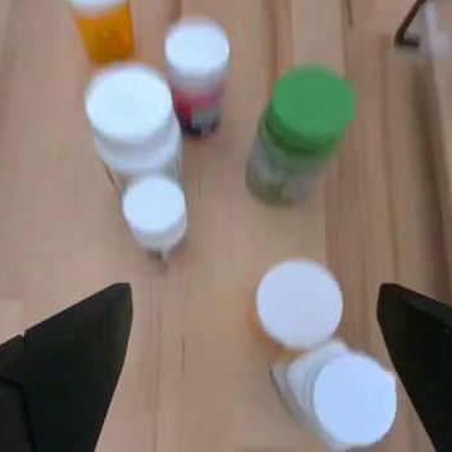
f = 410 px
Query: Planning a pinch grasp: is the white cap at (298, 296) narrower than the 3.7 inches finger gap? Answer yes or no.
Result: Yes.
Query: Give the depth of the small white-capped bottle at (153, 202) relative to the camera.
Result: The camera is 8.5 inches from the small white-capped bottle at (153, 202).
